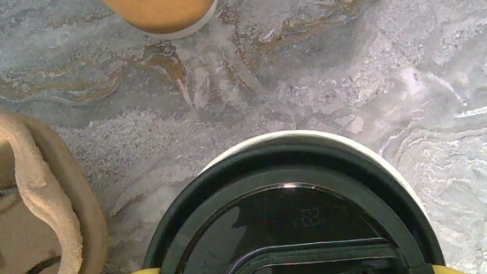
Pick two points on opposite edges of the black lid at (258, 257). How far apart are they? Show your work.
True size: about 8.1 cm
Opposite edges: (147, 257), (441, 257)
Size in pixels = 441 - 147 = 294 px
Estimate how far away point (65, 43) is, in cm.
21.7
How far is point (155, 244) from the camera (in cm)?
9.4
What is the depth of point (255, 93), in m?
0.21
